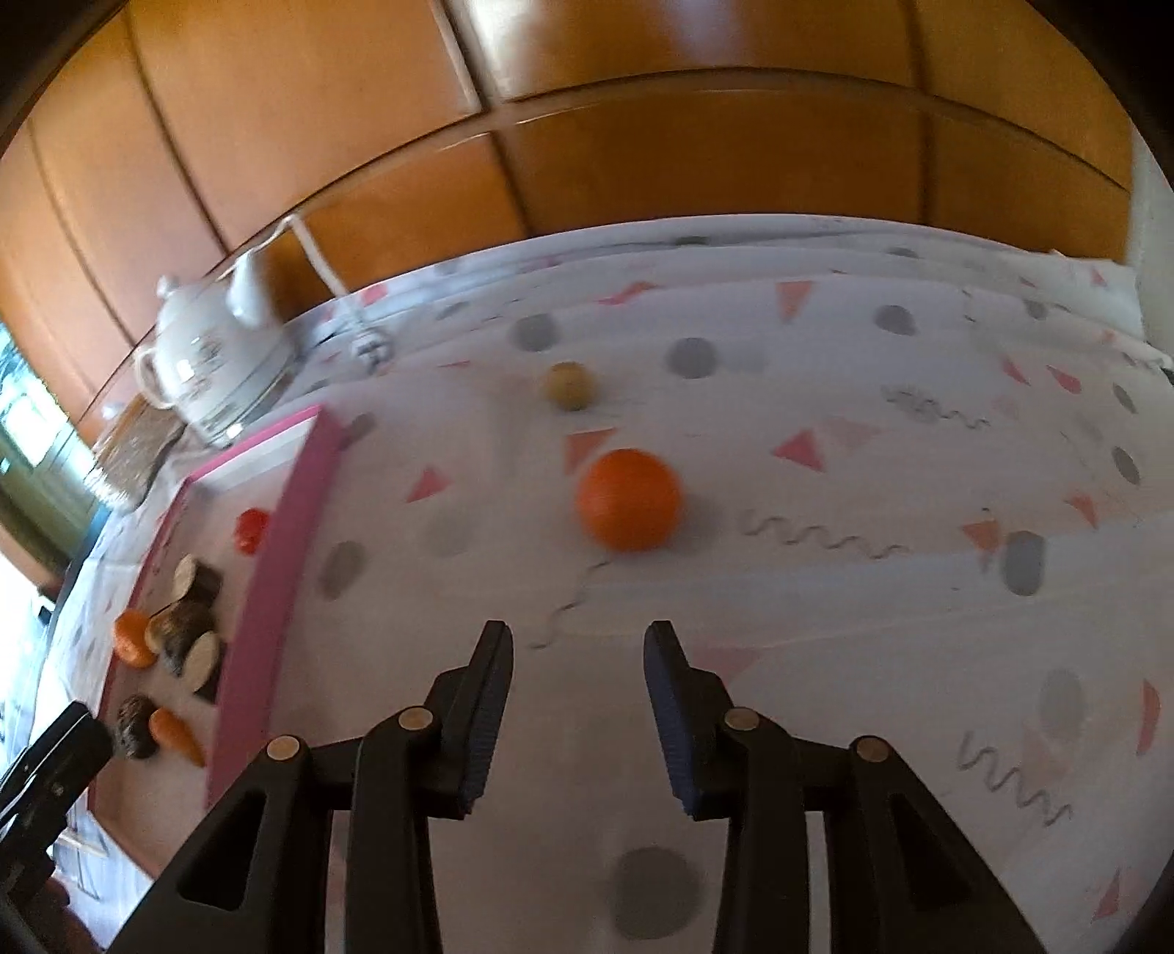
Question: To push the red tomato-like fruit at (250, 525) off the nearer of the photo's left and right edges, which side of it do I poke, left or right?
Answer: Right

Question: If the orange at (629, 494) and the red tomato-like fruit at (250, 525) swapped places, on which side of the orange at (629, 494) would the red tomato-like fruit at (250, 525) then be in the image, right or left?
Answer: Right

